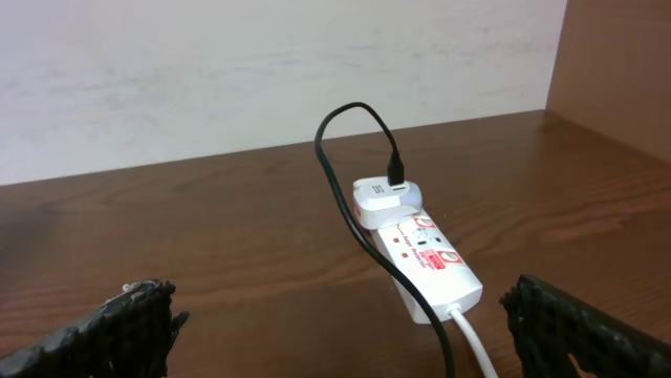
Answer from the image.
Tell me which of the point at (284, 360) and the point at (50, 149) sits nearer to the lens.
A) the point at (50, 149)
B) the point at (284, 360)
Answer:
B)
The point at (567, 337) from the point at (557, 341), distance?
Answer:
0.006m
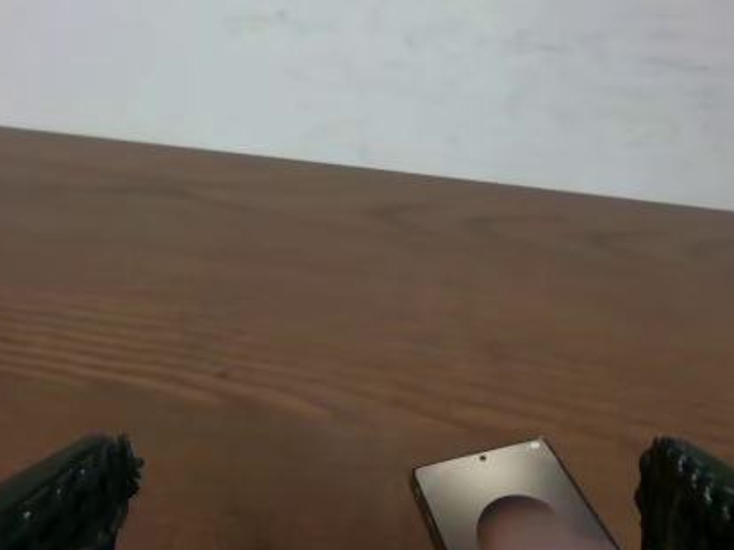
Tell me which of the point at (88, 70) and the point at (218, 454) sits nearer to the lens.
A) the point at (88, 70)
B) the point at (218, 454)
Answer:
B)
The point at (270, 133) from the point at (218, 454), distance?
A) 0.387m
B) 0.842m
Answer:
A)
